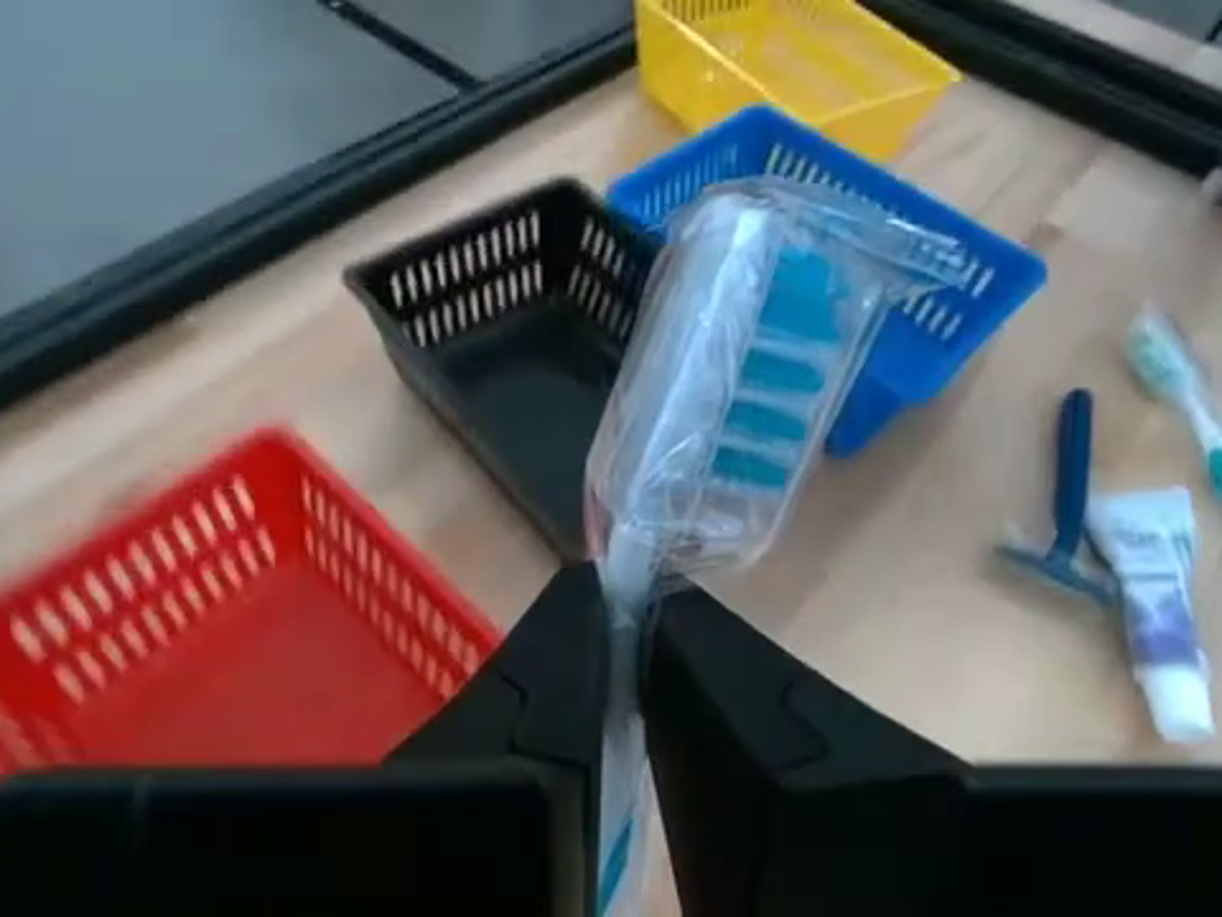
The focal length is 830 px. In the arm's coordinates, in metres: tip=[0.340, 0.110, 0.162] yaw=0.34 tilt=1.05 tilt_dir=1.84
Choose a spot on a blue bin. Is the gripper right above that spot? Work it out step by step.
Blue bin: at (757, 143)
Going straight down, the gripper lands at: (623, 610)
Error right in the picture ~ 0.102 m
Error up in the picture ~ 0.316 m
Picture right, in the arm's axes = (cos(yaw), sin(yaw)) = (cos(0.34), sin(0.34)) = (0.943, 0.333)
Picture up, in the arm's axes = (-sin(yaw), cos(yaw)) = (-0.333, 0.943)
Move = error right * picture right + error up * picture up = 0.102 * (0.943, 0.333) + 0.316 * (-0.333, 0.943) = (-0.009, 0.332) m
Target = tip + move = (0.340, 0.110) + (-0.009, 0.332) = (0.331, 0.442) m
Distance to move = sqrt((-0.009)**2 + 0.332**2) = 0.332 m
Lined up (within 0.02 m)? 0.332 >= 0.02, so no
